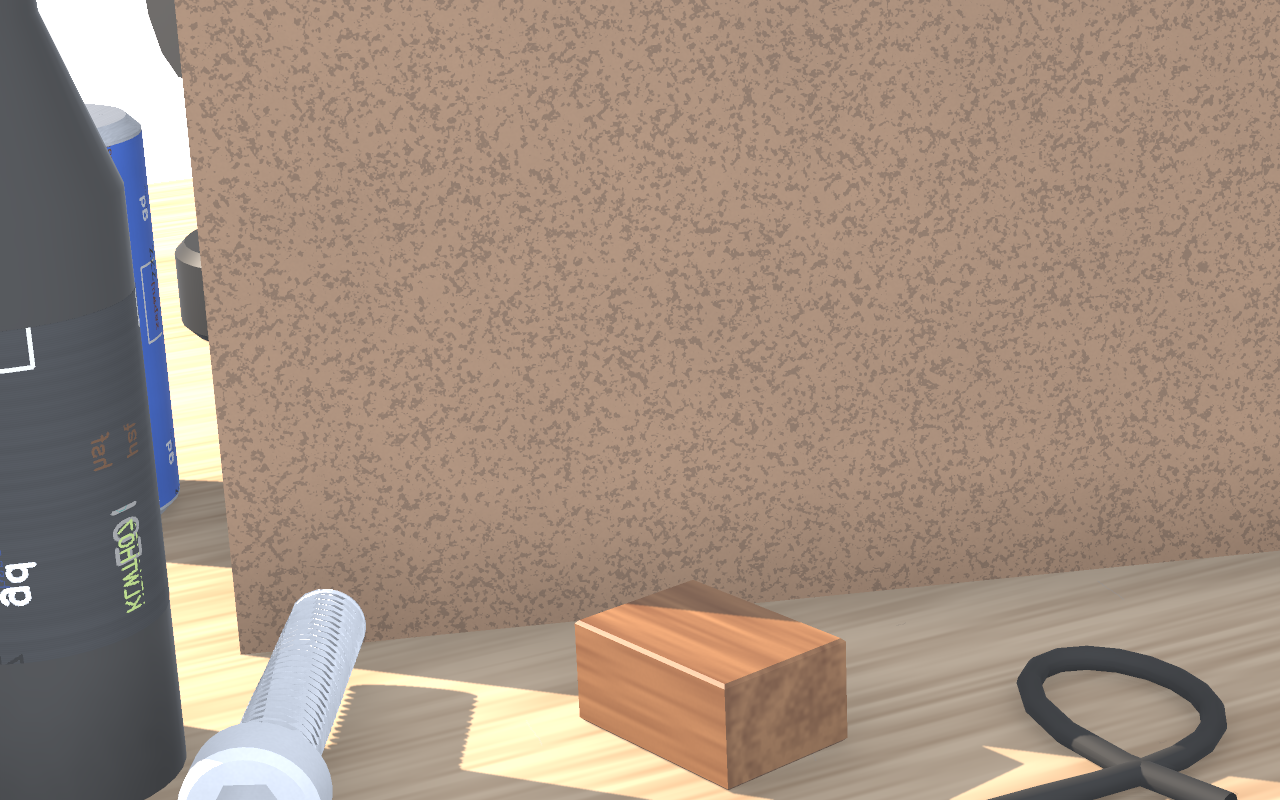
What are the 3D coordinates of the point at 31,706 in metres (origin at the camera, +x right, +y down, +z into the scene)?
(-0.134, 0.067, 0.520)

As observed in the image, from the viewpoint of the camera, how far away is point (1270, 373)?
64.0 centimetres

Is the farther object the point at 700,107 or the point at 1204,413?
the point at 1204,413

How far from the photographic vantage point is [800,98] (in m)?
0.598

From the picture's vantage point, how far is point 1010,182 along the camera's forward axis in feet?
2.010

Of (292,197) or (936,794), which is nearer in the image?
(936,794)

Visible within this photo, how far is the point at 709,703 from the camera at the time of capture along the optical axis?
528 mm

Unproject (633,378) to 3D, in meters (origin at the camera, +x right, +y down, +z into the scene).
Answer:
(-0.002, -0.006, 0.612)

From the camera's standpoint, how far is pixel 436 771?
547mm

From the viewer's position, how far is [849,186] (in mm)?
606

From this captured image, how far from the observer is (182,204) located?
45.34 inches

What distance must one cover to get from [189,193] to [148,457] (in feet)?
2.180

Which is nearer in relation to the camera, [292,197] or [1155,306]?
[292,197]

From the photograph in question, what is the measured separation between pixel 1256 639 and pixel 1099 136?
13.5 centimetres

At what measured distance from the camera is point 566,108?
1.932ft

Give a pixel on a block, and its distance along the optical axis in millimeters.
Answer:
(712, 682), 526 millimeters

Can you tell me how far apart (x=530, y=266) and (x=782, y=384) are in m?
0.074
